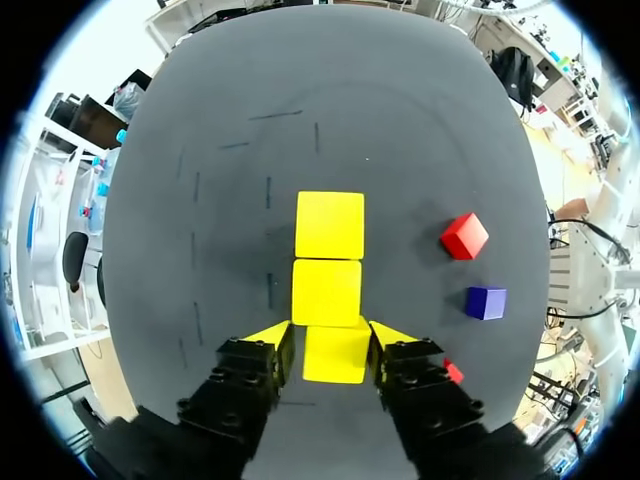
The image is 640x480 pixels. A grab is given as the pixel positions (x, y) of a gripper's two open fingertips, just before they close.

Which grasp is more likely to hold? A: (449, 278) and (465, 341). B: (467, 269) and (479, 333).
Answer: B

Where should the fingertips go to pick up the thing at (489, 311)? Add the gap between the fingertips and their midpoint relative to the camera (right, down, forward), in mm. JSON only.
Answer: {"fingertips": [[483, 277], [483, 321]], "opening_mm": 48, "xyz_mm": [159, 58, 169]}

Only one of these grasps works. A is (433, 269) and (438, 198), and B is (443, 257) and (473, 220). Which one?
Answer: B

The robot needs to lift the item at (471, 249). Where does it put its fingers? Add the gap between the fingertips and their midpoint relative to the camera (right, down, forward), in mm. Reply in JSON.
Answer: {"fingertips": [[456, 273], [461, 205]], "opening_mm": 67, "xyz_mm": [125, -5, 174]}

